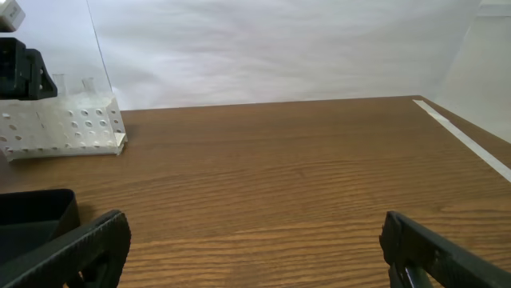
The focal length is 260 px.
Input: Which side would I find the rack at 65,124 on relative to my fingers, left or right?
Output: Left.
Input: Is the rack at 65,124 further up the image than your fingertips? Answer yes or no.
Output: Yes.
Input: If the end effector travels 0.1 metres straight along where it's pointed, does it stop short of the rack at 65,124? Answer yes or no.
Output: Yes.
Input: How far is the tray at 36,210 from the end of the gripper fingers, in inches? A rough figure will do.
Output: 13 inches.
